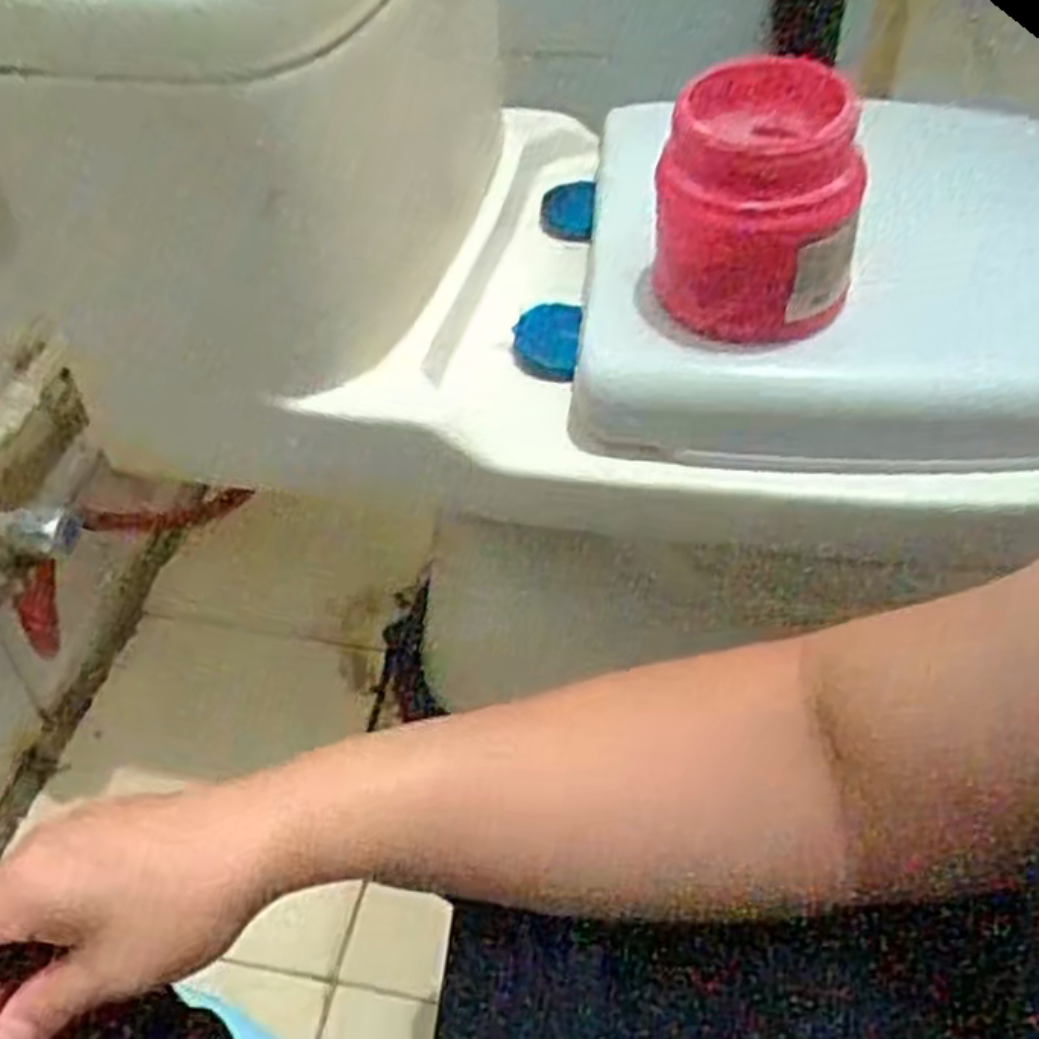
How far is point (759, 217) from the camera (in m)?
0.51
